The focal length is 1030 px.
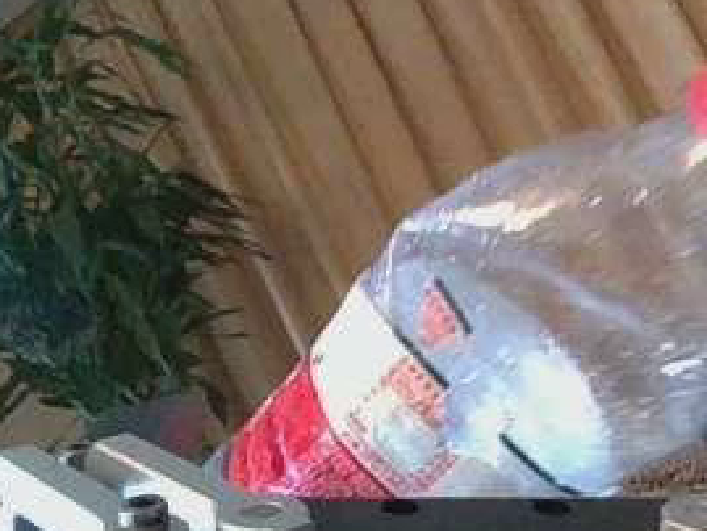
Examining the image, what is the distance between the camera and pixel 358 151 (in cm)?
264.1

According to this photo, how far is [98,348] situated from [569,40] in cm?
122.9

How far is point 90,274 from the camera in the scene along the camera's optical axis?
2.17 meters

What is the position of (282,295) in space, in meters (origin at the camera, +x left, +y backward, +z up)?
(0.190, -2.851, -0.077)

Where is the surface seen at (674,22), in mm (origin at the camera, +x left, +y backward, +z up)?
(-700, -2175, 530)

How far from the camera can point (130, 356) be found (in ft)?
7.26

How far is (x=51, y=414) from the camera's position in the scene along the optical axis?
10.031 ft

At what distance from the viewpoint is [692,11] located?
7.060 feet

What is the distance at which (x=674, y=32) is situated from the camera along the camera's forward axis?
2179 millimetres

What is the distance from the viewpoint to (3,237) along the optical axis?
2168mm

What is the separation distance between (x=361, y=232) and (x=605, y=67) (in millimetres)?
771

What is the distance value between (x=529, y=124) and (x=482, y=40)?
0.768 feet

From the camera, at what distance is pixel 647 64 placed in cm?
222.3

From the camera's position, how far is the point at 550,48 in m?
2.33

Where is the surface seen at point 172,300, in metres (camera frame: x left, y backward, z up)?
(0.384, -2.237, -0.071)
